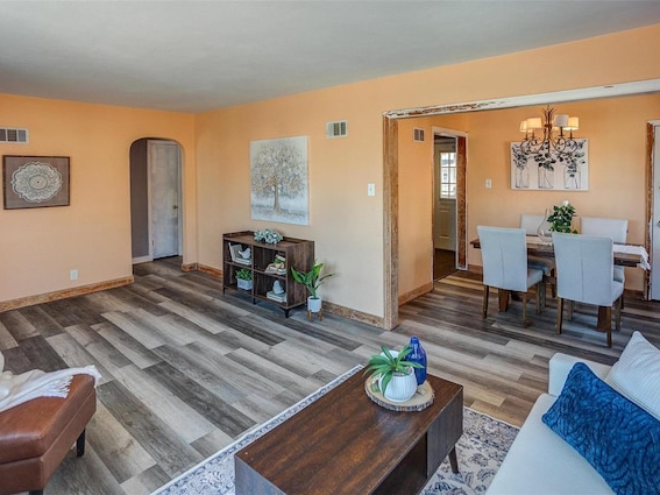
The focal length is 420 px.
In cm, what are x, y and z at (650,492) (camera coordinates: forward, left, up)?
(130, -101, -77)

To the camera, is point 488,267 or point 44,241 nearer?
point 488,267

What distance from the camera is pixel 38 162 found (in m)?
4.93

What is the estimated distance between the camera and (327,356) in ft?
11.6

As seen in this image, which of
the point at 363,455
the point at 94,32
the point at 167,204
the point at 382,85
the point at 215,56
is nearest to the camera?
the point at 363,455

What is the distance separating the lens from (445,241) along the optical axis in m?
8.12

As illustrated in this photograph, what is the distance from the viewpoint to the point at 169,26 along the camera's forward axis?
2.62 metres

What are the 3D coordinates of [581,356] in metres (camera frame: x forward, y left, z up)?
(3.43, -2.08, -0.90)

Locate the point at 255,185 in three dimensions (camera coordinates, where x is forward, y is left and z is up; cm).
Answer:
(545, 95, 79)

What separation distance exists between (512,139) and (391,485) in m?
5.27

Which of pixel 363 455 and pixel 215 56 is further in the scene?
pixel 215 56

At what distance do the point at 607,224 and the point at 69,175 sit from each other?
637 cm

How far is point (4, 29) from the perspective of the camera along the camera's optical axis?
268 centimetres

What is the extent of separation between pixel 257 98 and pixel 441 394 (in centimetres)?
412

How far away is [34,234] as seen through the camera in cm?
502

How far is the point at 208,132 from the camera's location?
6181 millimetres

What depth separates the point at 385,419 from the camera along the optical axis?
71.6 inches

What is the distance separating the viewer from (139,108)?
5775 mm

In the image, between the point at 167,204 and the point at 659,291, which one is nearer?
the point at 659,291

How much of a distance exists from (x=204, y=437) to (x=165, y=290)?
3494 mm

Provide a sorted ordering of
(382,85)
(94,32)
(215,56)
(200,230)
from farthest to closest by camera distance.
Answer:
1. (200,230)
2. (382,85)
3. (215,56)
4. (94,32)

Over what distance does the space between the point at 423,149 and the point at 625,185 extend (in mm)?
2404

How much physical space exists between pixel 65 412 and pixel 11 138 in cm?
408
